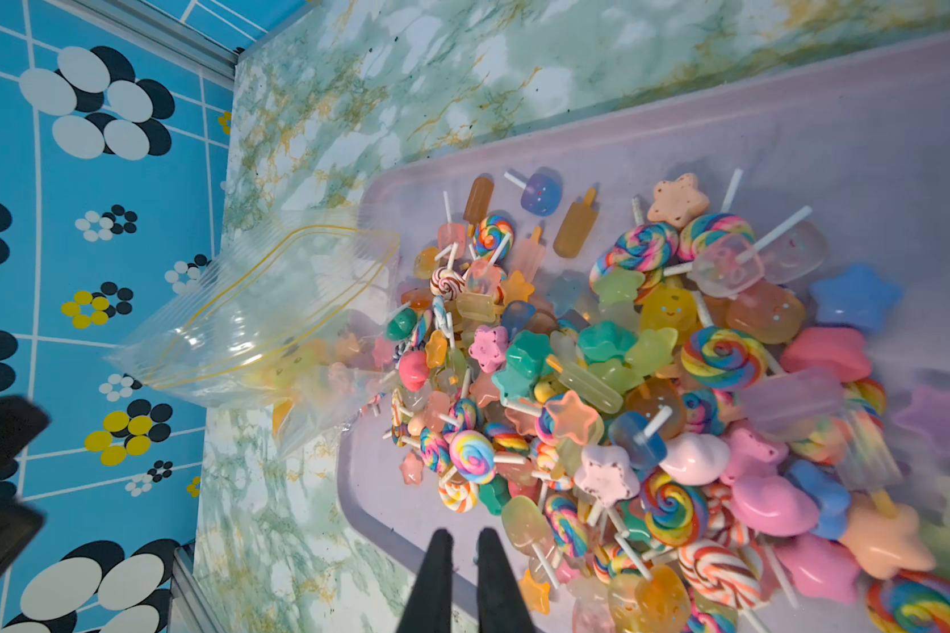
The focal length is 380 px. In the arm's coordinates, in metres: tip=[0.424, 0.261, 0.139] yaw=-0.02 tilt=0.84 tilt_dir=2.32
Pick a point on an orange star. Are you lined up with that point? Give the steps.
Orange star: pixel (536, 592)
Where the gripper would land if lowered vertically: (570, 483)
Error right in the picture ≈ -0.040 m
Error up in the picture ≈ -0.071 m
Picture right, in the arm's axes = (cos(yaw), sin(yaw)) = (cos(-0.02), sin(-0.02)) = (1.000, -0.020)
Picture up, in the arm's axes = (-sin(yaw), cos(yaw)) = (0.020, 1.000)
Move = error right · picture right + error up · picture up = -0.040 · (1.000, -0.020) + (-0.071) · (0.020, 1.000) = (-0.041, -0.070) m
New position = tip + move = (0.424, 0.261) + (-0.041, -0.070) = (0.383, 0.191) m
Length of the move = √((-0.041)² + (-0.070)²) = 0.081 m
Lined up (within 0.02 m)? 0.081 ≥ 0.02, so no
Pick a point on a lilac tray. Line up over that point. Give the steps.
Lilac tray: pixel (850, 135)
Where the gripper would land if lowered vertically: (570, 483)
Error right in the picture ≈ 0.095 m
Error up in the picture ≈ 0.127 m
Picture right, in the arm's axes = (cos(yaw), sin(yaw)) = (cos(-0.02), sin(-0.02)) = (1.000, -0.020)
Picture up, in the arm's axes = (-sin(yaw), cos(yaw)) = (0.020, 1.000)
Move = error right · picture right + error up · picture up = 0.095 · (1.000, -0.020) + 0.127 · (0.020, 1.000) = (0.098, 0.125) m
New position = tip + move = (0.424, 0.261) + (0.098, 0.125) = (0.522, 0.386) m
Length of the move = √(0.098² + 0.125²) = 0.159 m
Already lined up (within 0.02 m)? 0.159 ≥ 0.02, so no
